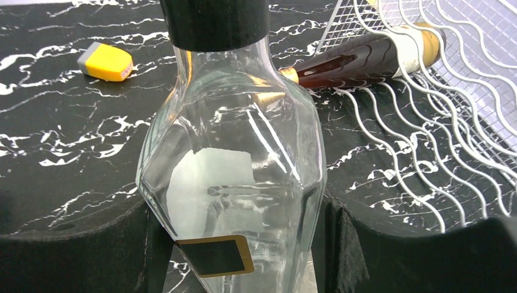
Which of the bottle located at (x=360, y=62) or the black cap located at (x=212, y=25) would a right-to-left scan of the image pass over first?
the bottle

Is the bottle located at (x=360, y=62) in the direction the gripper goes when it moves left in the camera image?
no

